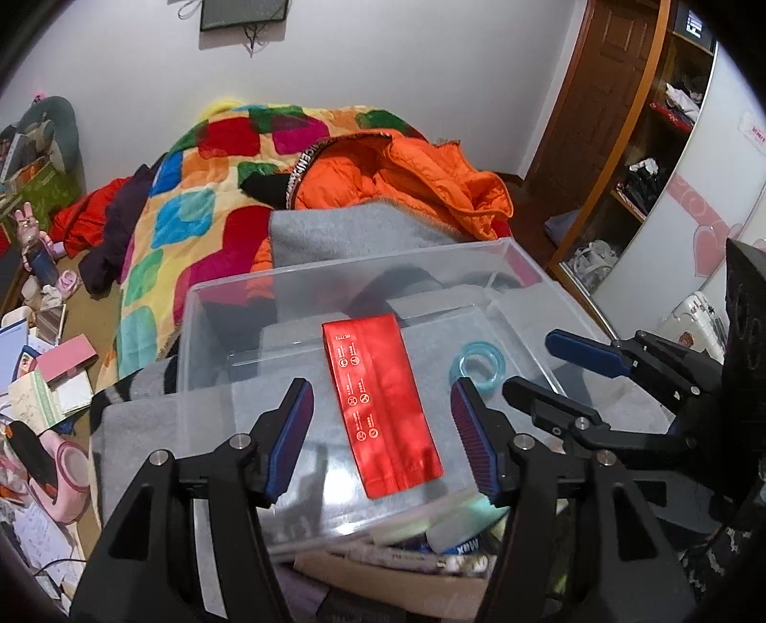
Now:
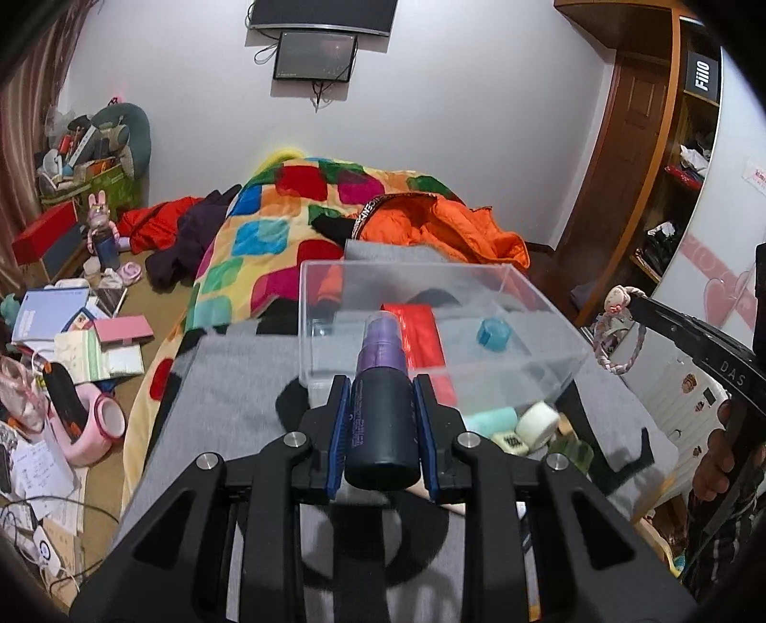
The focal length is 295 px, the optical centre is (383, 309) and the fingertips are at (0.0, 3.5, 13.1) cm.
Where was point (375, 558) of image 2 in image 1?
out of view
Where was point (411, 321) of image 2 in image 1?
[365, 349]
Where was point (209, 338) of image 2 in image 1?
[113, 409]
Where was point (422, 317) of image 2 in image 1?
[382, 339]
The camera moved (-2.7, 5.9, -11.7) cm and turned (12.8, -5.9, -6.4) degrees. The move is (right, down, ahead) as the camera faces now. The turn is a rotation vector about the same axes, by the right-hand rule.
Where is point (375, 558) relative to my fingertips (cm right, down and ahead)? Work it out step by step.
Match in image 1: out of view, so can't triangulate
Depth by eye ≈ 13.7 cm
Right of the camera ≈ -0.5 cm
Down from the camera ≈ 15.7 cm
Offset = (right, down, depth) - fingertips = (-0.5, 15.7, 13.7) - (0.0, 3.5, 13.1) = (-0.5, 12.2, 0.6) cm
If I closed now, would that point be between the fingertips? no
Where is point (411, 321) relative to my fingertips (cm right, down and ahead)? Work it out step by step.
Match in image 1: (365, 349)
Lens distortion: small
With the camera's turn undone = (365, 349) rotated by (-12.8, 5.9, 6.4) degrees = (387, 418)
Parallax in y = 418 - 321 = 97 px
Pixels from centre = 418 - 309 = 109 px
Depth = (focal length × move down - pixels from centre × move ahead) / parallax = (295 × 5.9 - 109 × (-11.7)) / 97 = (1740.5 - (-1275.3)) / 97 = 3015.8 / 97 = 31.1 cm
Right of the camera = (x - centre x) × depth / focal length = (411 - 383) × 31.1 / 295 = 3.0 cm
Down from the camera = (y - centre y) × depth / focal length = (321 - 309) × 31.1 / 295 = 1.3 cm
Offset = (right, down, depth) - fingertips = (3.0, 1.3, 31.1) - (0.0, 3.5, 13.1) = (3.0, -2.2, 18.0) cm
If I closed now, would that point be between the fingertips? no
